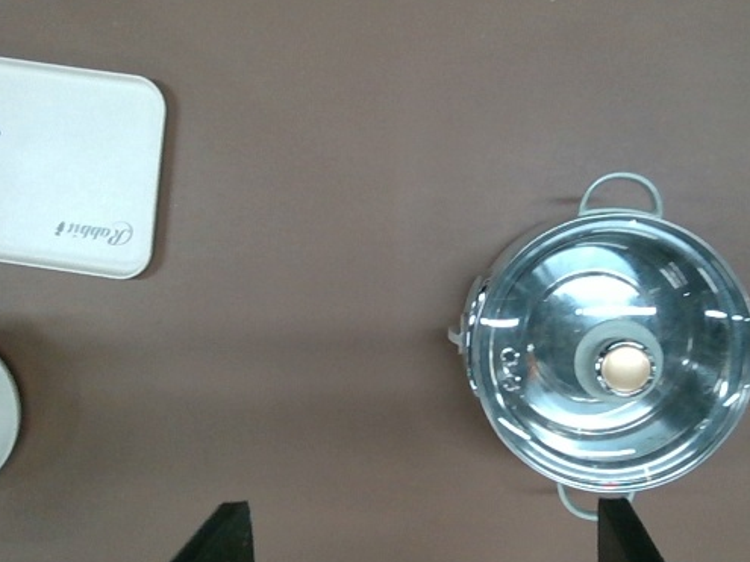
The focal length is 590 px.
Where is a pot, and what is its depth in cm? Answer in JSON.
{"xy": [620, 370], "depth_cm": 44.7}
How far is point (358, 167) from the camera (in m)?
0.626
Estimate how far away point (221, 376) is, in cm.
65.2
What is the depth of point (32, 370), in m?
0.664
